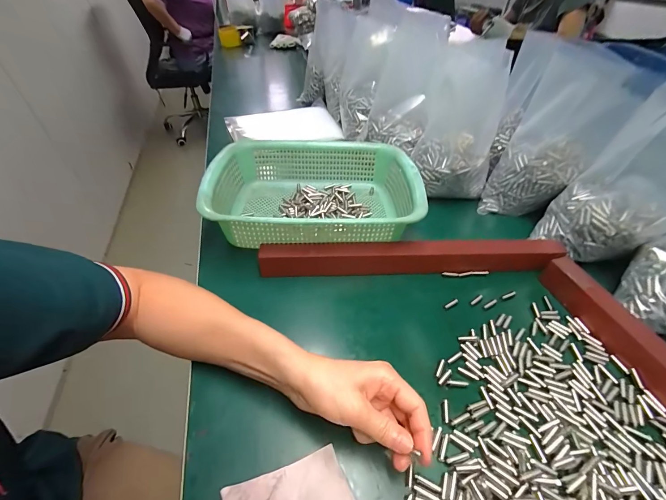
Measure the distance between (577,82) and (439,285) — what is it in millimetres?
314

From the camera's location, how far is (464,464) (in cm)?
25.4

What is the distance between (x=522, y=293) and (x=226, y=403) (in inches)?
14.54

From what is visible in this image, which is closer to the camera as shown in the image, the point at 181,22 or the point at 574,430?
the point at 574,430

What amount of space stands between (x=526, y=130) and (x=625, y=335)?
0.318m

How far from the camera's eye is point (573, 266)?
0.386 metres

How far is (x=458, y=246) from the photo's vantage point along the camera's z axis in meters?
0.402

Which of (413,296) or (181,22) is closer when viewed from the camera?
(413,296)

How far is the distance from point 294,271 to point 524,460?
295 mm

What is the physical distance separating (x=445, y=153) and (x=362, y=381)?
1.286 feet

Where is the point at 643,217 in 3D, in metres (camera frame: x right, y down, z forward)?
(0.378, -0.039, 0.372)

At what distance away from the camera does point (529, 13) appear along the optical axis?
1250mm

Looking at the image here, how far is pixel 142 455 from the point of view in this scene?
37.1cm

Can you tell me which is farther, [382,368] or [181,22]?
[181,22]

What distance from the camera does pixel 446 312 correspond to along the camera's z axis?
37.2 cm

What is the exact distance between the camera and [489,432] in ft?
0.901

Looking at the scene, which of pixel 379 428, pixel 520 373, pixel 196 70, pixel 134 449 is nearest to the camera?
pixel 379 428

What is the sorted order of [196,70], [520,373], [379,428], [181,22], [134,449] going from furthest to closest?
1. [196,70]
2. [181,22]
3. [134,449]
4. [520,373]
5. [379,428]

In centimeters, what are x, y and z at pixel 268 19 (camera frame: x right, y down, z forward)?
(-28.5, -102.3, 135.5)

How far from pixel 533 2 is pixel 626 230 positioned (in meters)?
1.366

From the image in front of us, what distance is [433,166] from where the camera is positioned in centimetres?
50.0

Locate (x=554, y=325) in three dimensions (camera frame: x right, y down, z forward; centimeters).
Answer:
(25.9, 8.8, 35.8)

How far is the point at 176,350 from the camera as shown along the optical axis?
0.301 metres
